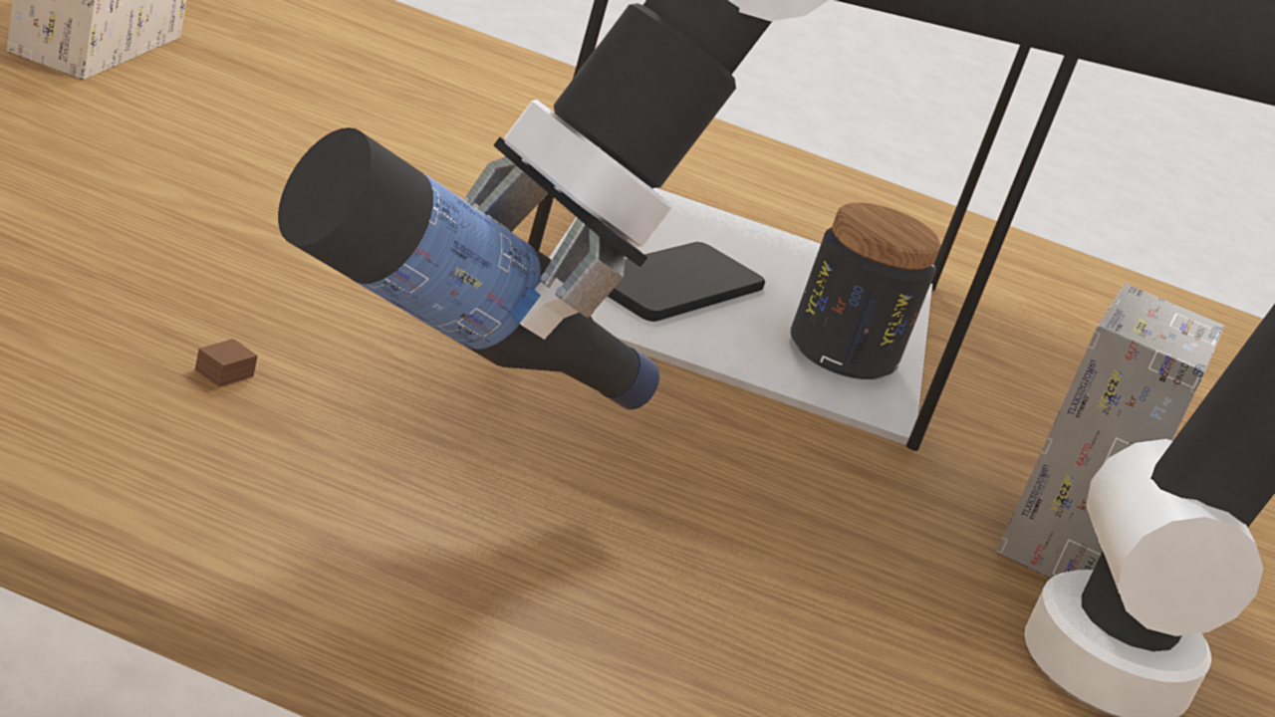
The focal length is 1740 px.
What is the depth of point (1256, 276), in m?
3.89
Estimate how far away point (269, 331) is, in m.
1.03
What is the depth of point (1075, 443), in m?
0.99
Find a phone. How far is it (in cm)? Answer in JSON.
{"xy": [682, 282], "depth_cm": 122.3}
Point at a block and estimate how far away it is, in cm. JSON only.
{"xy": [226, 362], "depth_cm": 95.6}
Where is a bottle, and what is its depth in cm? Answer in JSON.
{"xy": [443, 263], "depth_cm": 80.0}
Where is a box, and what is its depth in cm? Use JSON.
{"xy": [1106, 419], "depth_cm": 98.2}
